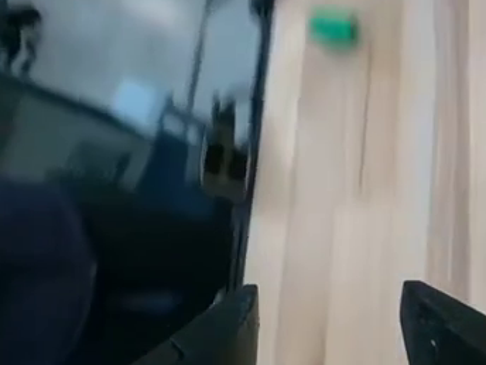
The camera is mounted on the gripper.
What would you say the width of the small green block is? Use millimeters. Reply in plain English.

The small green block: about 35 mm.

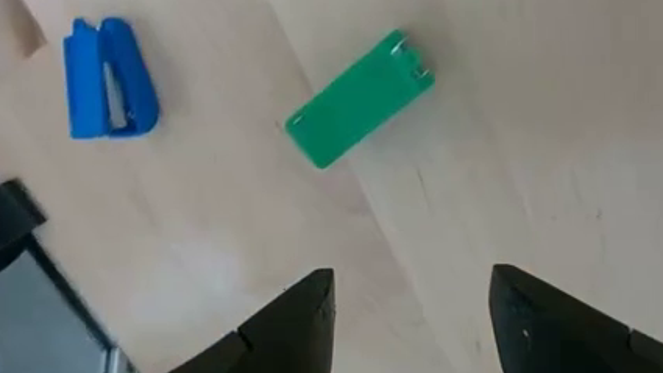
What would you say the width of the small bright green staple remover is? Use millimeters. Reply in plain English.

The small bright green staple remover: about 16 mm.

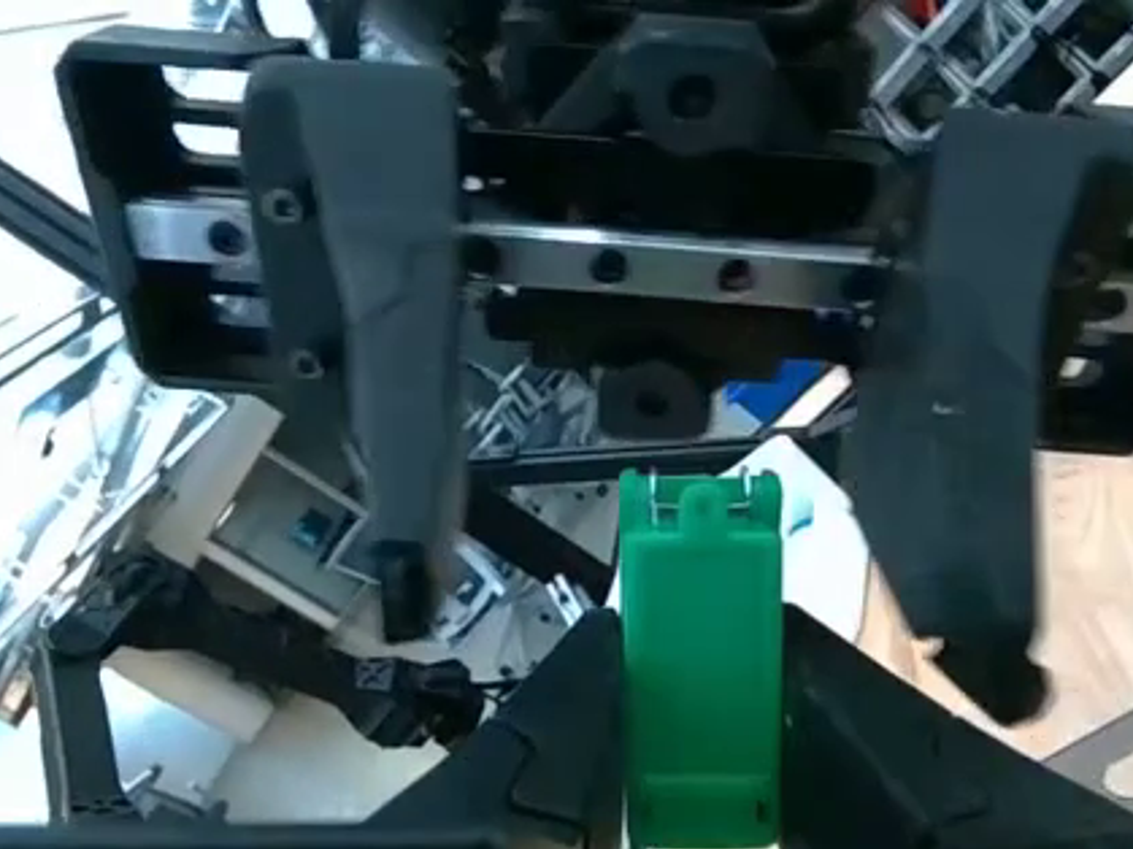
What would you say the width of the green block at (x=701, y=544) is? Use millimeters. Reply in plain English.

The green block at (x=701, y=544): about 16 mm.

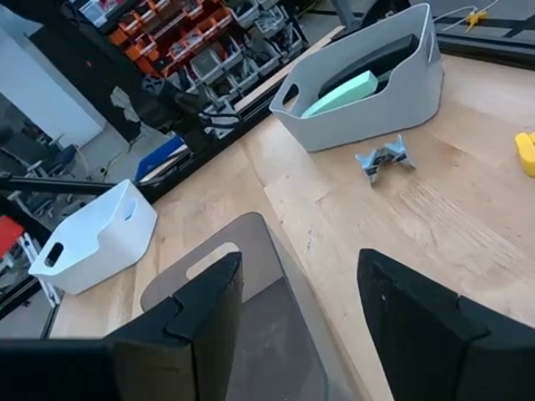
What would you say the width of the white container at (x=118, y=217) is? Use millimeters. Reply in plain English.

The white container at (x=118, y=217): about 209 mm.

